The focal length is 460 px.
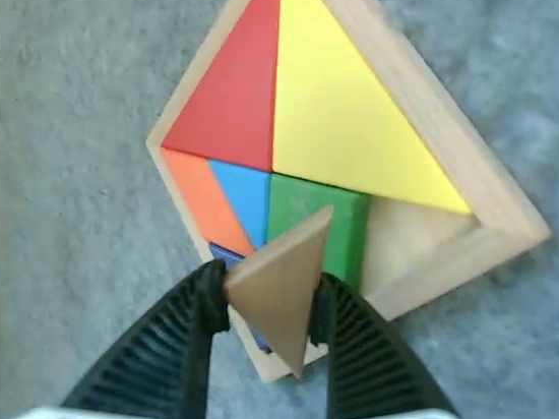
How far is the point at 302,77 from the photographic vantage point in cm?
14.3

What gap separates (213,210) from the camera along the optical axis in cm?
18.5

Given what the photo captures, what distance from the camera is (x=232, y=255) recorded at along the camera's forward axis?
181mm

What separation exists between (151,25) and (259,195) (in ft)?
0.348

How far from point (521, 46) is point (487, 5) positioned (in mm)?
14

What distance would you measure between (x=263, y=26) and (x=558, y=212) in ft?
0.337

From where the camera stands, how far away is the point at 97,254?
0.960 feet

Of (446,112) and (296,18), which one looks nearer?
(446,112)

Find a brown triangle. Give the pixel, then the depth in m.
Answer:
(283, 267), 0.113 m

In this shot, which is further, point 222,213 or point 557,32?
point 222,213

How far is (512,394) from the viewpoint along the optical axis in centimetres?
12.2

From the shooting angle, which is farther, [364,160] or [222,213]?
[222,213]

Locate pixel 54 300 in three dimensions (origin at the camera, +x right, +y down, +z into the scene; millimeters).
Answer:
(-173, 70, 360)

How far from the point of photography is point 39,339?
15.80 inches

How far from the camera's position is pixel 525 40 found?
106 mm

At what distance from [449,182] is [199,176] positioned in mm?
105

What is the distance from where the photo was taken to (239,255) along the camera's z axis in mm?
179

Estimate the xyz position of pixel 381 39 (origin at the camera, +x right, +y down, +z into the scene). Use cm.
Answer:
(2.8, -4.6, 12.3)
